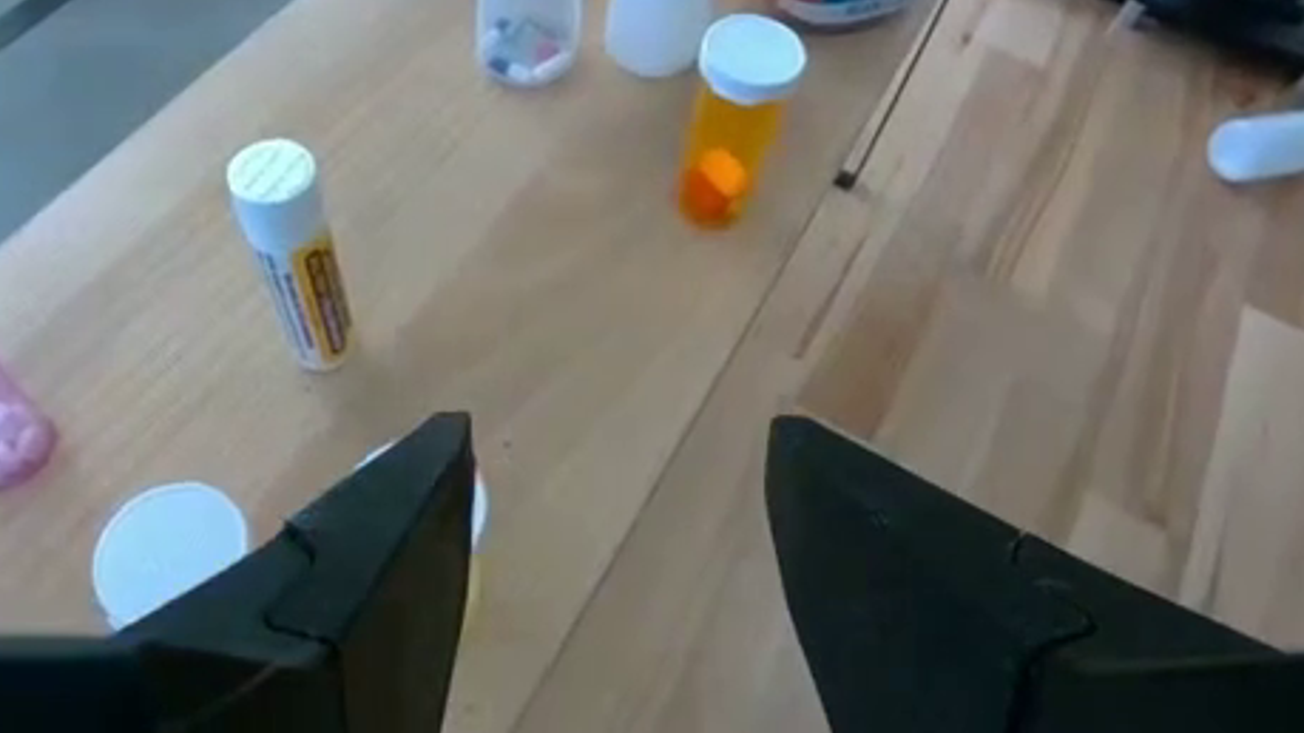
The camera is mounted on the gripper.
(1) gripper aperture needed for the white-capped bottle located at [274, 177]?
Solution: About 0.016 m.
